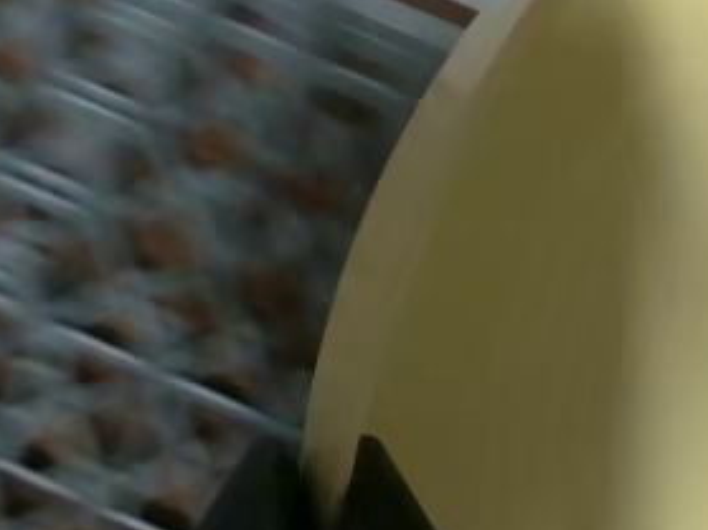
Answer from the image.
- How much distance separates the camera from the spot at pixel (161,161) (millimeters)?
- around 370 mm
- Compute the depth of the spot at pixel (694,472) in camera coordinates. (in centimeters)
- around 16.0 cm
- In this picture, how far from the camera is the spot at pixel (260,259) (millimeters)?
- around 364 mm
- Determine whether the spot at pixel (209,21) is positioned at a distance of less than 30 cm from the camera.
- no
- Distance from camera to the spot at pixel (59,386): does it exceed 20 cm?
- yes
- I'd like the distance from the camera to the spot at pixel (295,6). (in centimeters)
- around 41.1 cm
